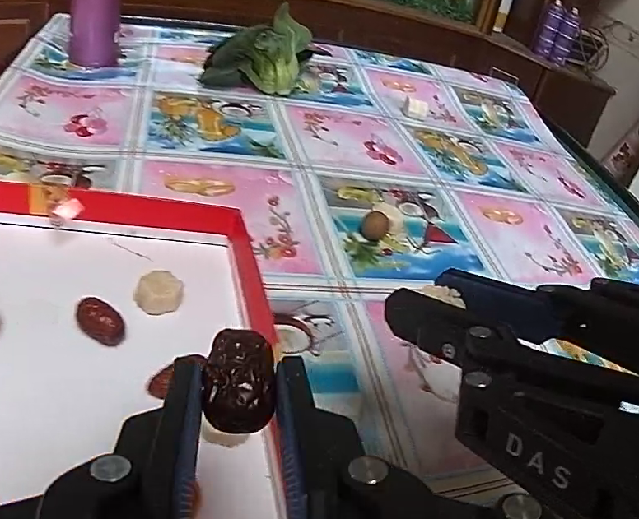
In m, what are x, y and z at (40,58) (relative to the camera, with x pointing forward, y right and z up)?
(0.482, -0.311, 0.232)

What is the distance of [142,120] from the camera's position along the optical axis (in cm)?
43.7

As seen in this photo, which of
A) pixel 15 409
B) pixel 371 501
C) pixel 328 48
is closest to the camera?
pixel 371 501

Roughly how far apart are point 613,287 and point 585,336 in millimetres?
24

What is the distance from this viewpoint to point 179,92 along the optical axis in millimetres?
505

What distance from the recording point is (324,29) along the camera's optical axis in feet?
4.524

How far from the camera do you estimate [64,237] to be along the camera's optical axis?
282mm

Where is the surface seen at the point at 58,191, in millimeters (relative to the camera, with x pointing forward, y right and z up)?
(269, -153, 41)

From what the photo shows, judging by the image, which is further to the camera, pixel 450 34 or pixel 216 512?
pixel 450 34

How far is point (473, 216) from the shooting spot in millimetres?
458

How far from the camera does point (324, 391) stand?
26.2 centimetres

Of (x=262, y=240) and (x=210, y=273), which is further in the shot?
(x=262, y=240)

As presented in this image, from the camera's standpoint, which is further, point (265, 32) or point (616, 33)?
point (616, 33)

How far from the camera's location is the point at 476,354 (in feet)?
0.464

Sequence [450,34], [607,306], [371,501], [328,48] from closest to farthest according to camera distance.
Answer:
[371,501]
[607,306]
[328,48]
[450,34]

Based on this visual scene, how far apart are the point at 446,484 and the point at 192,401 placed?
0.600 feet

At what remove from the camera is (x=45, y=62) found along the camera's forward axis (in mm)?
484

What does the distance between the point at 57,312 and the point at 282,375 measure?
18.0 centimetres

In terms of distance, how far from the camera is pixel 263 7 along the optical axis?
4.217 feet

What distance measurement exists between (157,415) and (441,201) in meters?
0.404

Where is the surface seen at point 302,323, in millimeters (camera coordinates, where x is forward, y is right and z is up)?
(297, -10, -38)

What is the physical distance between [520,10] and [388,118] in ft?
4.772

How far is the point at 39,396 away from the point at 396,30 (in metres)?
1.509
